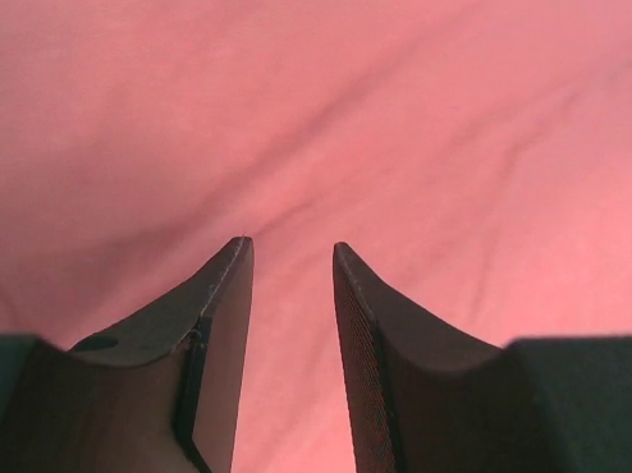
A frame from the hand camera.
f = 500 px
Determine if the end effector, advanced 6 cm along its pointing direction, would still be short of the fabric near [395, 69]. Yes.
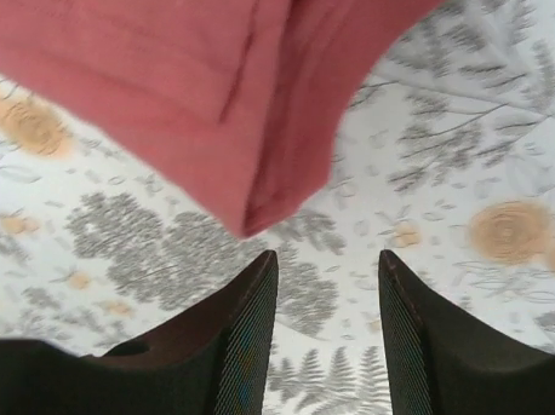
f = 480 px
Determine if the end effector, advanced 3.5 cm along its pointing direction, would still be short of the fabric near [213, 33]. Yes.
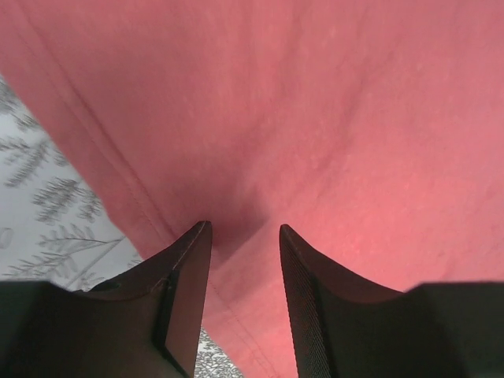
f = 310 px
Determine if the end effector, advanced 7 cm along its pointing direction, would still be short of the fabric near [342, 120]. No.
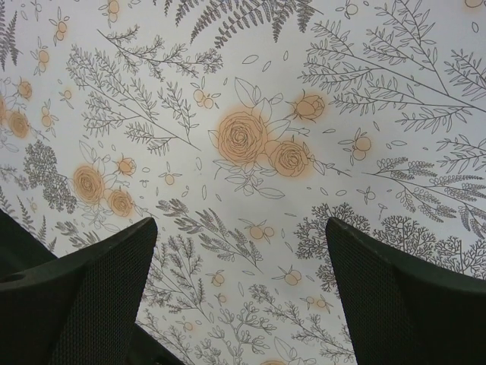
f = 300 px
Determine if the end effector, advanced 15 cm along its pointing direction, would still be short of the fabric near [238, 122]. No.
